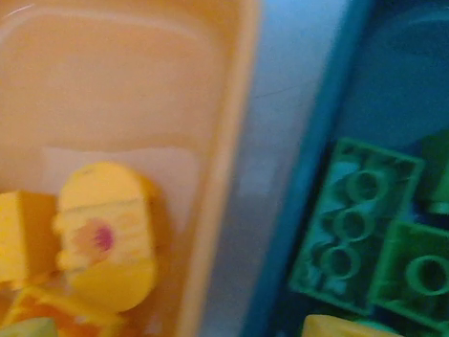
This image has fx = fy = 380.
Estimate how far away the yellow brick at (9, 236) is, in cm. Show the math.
Actual size ≈ 4.2 cm
Edges: (6, 193), (13, 289)
Size in pixels = sqrt((13 - 6)^2 + (289 - 193)^2) = 96 px
Distance from the camera = focal length * actual size / size in pixels = 380 * 4.2 / 96 = 16.6 cm
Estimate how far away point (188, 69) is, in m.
0.184
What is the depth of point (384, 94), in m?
0.167
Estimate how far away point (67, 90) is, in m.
0.196
